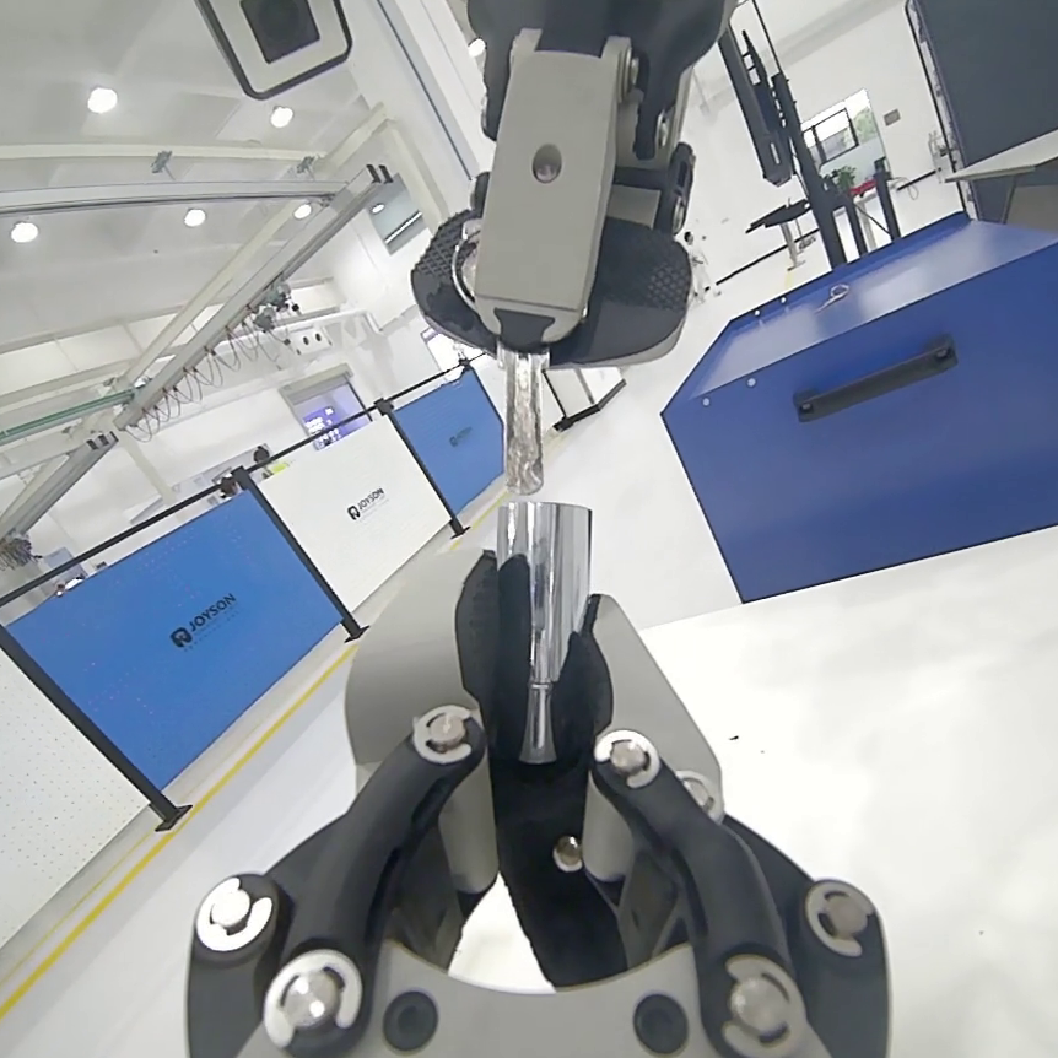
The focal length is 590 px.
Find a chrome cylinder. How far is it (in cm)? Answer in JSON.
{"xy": [545, 533], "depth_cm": 11.6}
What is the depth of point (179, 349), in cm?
578.4
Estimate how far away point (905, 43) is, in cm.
467.5
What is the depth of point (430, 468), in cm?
464.6
